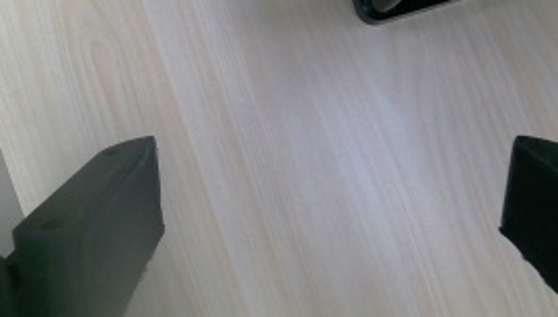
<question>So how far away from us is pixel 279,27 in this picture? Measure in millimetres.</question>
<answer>277</answer>
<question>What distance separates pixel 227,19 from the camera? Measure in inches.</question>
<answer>10.8</answer>
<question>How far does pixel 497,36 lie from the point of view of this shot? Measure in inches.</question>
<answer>11.2</answer>
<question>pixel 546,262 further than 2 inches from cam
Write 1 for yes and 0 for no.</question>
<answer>1</answer>
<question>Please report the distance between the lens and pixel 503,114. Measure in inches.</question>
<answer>11.3</answer>
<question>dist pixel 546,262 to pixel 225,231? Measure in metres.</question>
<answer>0.219</answer>
